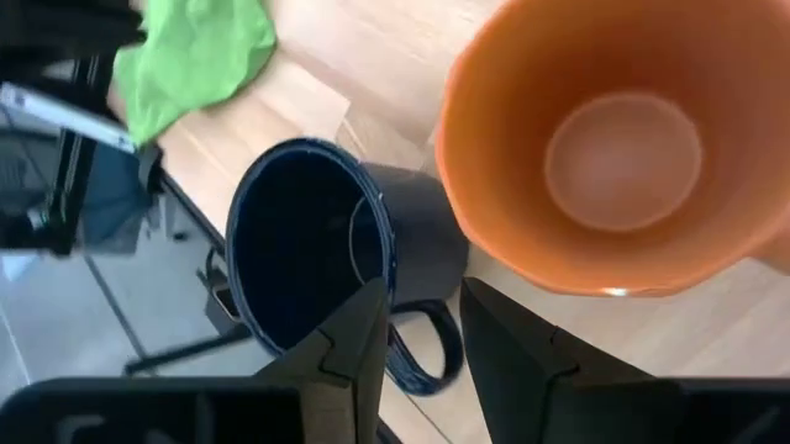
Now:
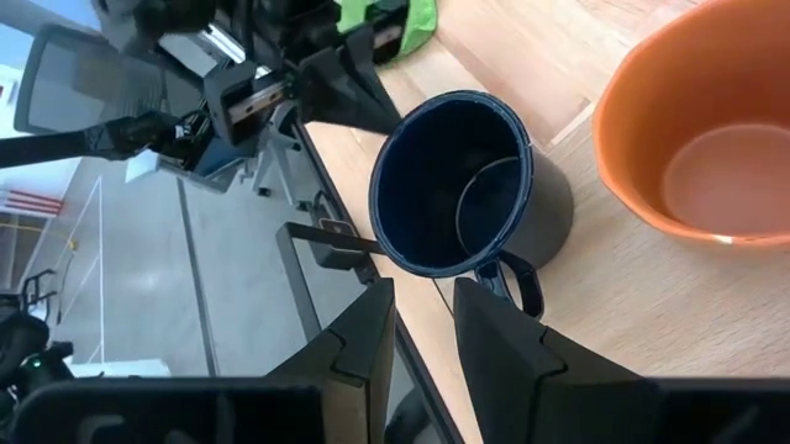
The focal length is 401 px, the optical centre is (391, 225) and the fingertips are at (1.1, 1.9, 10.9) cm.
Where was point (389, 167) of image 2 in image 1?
[241, 241]
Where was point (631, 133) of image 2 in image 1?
[486, 132]
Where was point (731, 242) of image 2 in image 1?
[625, 295]
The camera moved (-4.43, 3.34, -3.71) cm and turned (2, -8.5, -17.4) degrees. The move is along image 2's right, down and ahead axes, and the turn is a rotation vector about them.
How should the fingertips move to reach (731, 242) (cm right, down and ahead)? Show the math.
Same point in image 1: (625, 295)
Lens distortion: small
Without the rotation = (625, 295) rotated by (-2, 8.5, 17.4) degrees = (676, 401)
Parallax in y = 401 − 242 = 159 px
Pixels from centre = 401 − 225 = 176 px
Depth = (focal length × move down − pixels from centre × move ahead) / parallax = (401 × 3.34 − 176 × (-3.71)) / 159 = (1339.34 − (-652.96)) / 159 = 1992.3 / 159 = 12.5 cm
Right of the camera ≈ 10.8 cm
Down from the camera ≈ 0.5 cm
From the fingertips = (right, down, depth) − fingertips = (10.8, 0.5, 12.5) − (1.1, 1.9, 10.9) = (9.7, -1.4, 1.6) cm
Between the fingers? no
